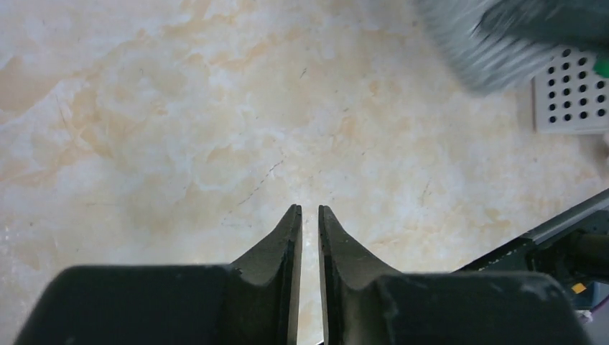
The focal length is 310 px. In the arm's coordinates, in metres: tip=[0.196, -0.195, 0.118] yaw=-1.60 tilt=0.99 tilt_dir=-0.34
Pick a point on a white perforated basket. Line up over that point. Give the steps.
White perforated basket: at (572, 102)
Where the gripper would land: (252, 203)
Offset right in the picture ≈ 0.360 m
Offset up in the picture ≈ 0.114 m
Picture right, in the arm's axes = (cos(yaw), sin(yaw)) = (cos(-1.60), sin(-1.60)) = (-0.029, -1.000)
Picture up, in the arm's axes = (-sin(yaw), cos(yaw)) = (1.000, -0.029)
Move = offset right * picture right + offset up * picture up = 0.360 * (-0.029, -1.000) + 0.114 * (1.000, -0.029) = (0.104, -0.363) m
Target = tip + move = (0.196, -0.195) + (0.104, -0.363) = (0.300, -0.558) m
Length of the move = sqrt(0.104^2 + (-0.363)^2) = 0.378 m
Lined up before the move (within 0.02 m)? 0.378 >= 0.02, so no
